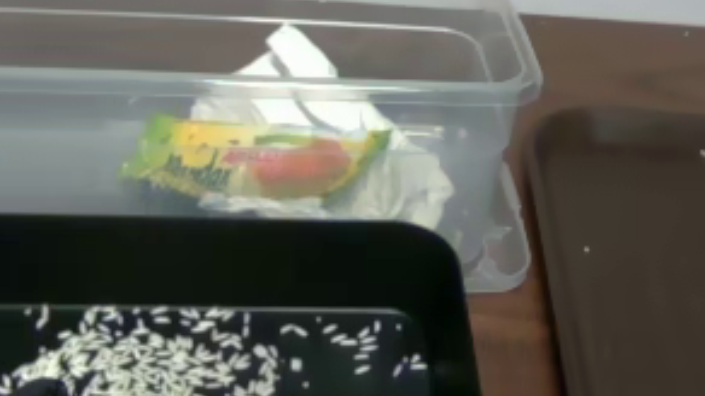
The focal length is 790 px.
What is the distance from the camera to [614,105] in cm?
49.8

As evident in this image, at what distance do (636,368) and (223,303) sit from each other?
0.174 meters

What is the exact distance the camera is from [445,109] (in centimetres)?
30.2

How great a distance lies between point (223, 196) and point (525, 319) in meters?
0.140

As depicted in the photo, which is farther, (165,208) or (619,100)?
(619,100)

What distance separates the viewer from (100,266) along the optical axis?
0.334 metres

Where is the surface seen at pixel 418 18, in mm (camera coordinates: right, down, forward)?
(35, -95, 408)

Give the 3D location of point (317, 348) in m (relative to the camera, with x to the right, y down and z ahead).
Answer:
(-0.013, 0.061, 0.326)

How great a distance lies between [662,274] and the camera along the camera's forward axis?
0.365 metres

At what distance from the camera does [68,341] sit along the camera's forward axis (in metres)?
0.326

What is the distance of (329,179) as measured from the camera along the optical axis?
1.078ft

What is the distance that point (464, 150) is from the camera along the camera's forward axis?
31.5 centimetres

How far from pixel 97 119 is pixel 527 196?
0.713ft

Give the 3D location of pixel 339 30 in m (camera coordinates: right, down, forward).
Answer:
(-0.006, -0.089, 0.412)

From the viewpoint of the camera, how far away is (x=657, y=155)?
446mm

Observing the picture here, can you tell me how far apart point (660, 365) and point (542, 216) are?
0.324 ft

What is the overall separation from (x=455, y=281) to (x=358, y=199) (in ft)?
0.185

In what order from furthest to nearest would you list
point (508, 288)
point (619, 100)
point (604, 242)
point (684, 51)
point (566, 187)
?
point (684, 51)
point (619, 100)
point (566, 187)
point (604, 242)
point (508, 288)

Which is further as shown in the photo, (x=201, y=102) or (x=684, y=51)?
(x=684, y=51)

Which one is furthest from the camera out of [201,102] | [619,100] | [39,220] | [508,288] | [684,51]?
[684,51]

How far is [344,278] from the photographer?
13.30 inches

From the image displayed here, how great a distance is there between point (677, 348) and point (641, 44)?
1.029 ft

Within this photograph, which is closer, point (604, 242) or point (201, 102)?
point (201, 102)
